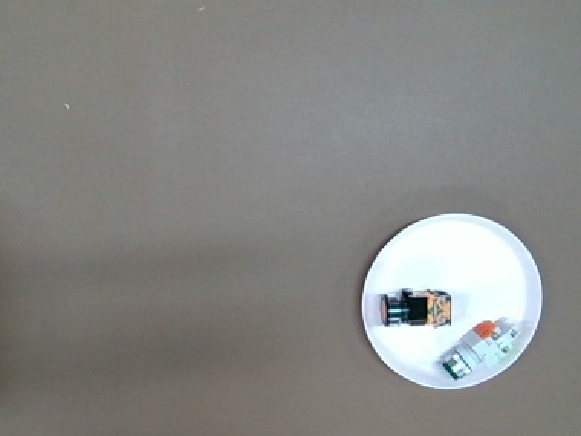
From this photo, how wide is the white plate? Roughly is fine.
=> approximately 0.18 metres
